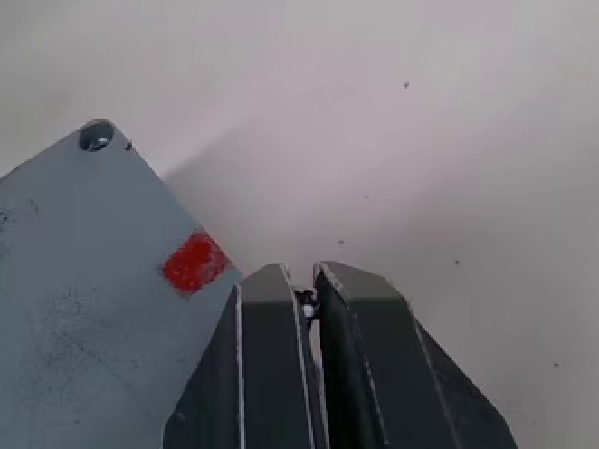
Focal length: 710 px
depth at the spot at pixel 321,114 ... 8.1 inches
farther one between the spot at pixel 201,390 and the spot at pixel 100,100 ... the spot at pixel 100,100
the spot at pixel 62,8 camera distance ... 9.8 inches
